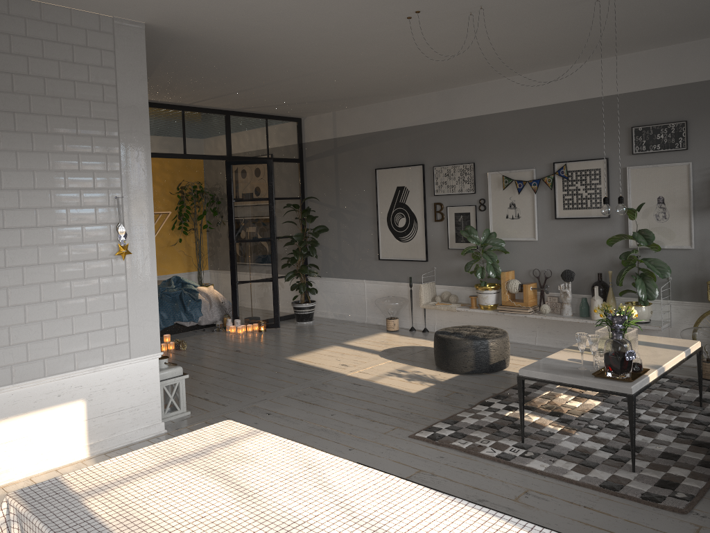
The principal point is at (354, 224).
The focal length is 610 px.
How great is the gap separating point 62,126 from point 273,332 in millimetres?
4720

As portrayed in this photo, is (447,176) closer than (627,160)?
No

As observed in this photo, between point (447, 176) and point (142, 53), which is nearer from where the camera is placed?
point (142, 53)

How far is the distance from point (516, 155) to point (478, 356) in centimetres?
244

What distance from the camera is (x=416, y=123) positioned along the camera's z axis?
7830 mm

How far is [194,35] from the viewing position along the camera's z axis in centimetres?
481

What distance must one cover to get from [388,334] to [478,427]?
342cm

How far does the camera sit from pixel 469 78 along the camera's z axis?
6896 mm

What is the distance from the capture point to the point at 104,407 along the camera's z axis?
4219 millimetres

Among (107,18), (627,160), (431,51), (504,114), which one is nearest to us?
(107,18)

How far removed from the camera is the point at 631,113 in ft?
19.8

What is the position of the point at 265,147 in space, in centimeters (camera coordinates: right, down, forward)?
(-129, -110, 880)

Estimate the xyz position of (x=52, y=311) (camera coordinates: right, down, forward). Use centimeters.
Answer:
(-195, 56, 395)

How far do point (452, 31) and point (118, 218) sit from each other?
297 cm

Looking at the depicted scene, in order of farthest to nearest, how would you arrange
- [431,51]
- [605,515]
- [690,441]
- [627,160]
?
1. [627,160]
2. [431,51]
3. [690,441]
4. [605,515]

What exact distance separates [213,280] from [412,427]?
7.35m

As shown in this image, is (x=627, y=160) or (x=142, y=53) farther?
(x=627, y=160)

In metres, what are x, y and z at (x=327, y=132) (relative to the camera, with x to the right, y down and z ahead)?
(-0.40, -1.34, 8.93)

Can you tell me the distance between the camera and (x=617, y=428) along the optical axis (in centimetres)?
420

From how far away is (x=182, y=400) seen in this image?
16.0 ft

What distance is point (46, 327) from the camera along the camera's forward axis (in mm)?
3928

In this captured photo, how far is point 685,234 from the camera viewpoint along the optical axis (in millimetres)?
5726

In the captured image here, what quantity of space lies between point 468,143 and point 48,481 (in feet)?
20.2
